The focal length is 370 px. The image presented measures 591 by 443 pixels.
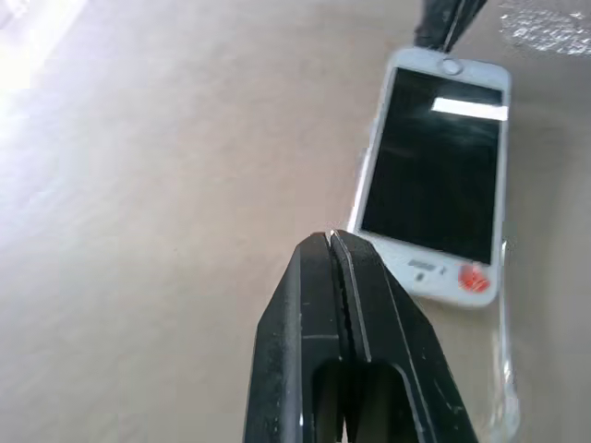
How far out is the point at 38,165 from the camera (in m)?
0.168

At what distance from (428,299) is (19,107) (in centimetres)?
21.9

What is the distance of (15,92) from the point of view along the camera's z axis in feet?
0.631

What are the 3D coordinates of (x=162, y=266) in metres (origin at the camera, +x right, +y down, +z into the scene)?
(-0.053, 0.018, 0.145)

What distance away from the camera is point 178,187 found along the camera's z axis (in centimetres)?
16.4

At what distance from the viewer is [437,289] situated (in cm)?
13.5

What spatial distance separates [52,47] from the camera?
0.214 metres

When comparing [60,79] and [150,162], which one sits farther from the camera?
[60,79]

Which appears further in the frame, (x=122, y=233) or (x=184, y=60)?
(x=184, y=60)

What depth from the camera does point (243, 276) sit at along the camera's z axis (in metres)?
0.144

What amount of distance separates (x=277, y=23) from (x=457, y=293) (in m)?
0.194

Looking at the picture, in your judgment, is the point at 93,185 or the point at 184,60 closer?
the point at 93,185

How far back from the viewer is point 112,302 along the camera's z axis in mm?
137

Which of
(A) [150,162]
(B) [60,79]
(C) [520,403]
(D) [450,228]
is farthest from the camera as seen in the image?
(B) [60,79]

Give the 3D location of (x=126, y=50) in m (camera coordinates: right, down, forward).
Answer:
(-0.100, -0.102, 0.214)

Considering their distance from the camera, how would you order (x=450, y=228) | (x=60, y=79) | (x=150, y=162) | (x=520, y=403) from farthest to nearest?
(x=60, y=79), (x=150, y=162), (x=450, y=228), (x=520, y=403)

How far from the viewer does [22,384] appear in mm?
122

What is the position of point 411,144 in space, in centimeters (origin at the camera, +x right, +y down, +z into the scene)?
(5.2, -3.5, 16.3)

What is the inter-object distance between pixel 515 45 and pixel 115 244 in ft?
0.824

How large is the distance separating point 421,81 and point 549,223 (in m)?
0.088

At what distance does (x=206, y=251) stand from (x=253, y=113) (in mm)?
81

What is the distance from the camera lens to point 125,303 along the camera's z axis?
0.137m

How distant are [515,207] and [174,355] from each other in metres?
0.155
